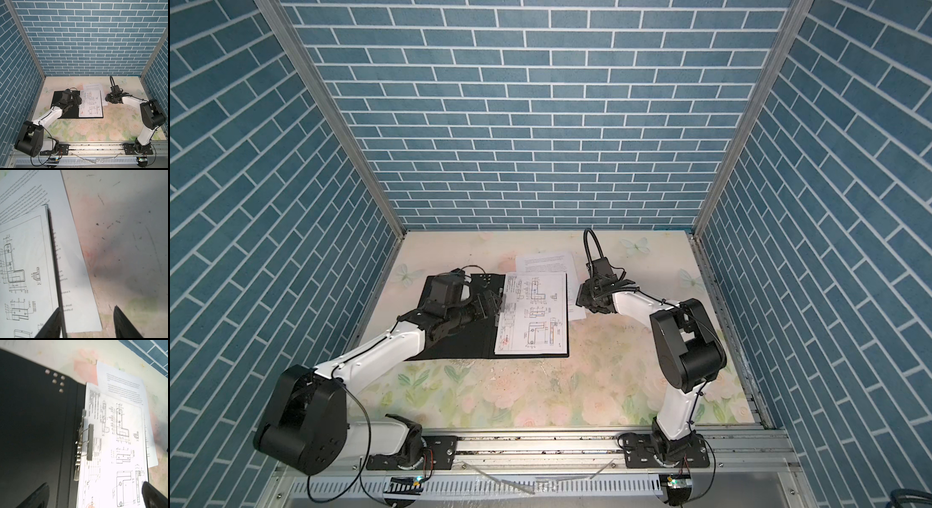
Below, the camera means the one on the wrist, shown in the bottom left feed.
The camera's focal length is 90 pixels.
Gripper-view vertical move to the folder at x=7, y=413:
up
gripper lateral delta to the folder at x=7, y=413:
135 millimeters to the left
forward distance from fingertips along the approach axis to the folder at x=7, y=413:
83 millimeters
